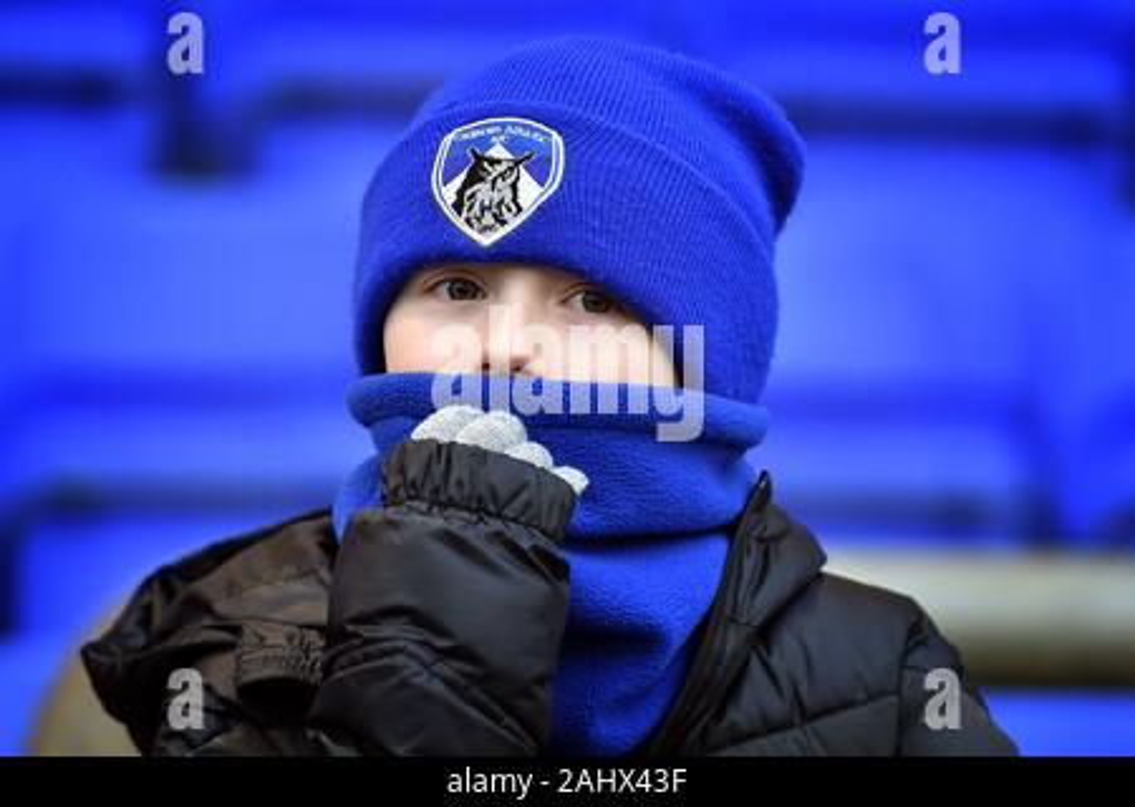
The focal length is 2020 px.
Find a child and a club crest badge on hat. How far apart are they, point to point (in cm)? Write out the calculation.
Child: pixel (553, 470), depth ≈ 93.5 cm
Club crest badge on hat: pixel (495, 175), depth ≈ 99.9 cm
Gap across the image ≈ 14.7 cm
Depth gap = 99.9 - 93.5 = 6.4 cm
Distance = sqrt(gap across the image^2 + depth gap^2) = sqrt(14.7^2 + 6.4^2) = 16.0 cm
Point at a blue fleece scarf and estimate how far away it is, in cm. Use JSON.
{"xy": [606, 535], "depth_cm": 97.3}
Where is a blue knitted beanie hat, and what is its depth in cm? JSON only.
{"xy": [596, 195], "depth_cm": 100.1}
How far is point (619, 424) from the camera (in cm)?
98.1
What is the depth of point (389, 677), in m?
0.862
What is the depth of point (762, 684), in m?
1.014
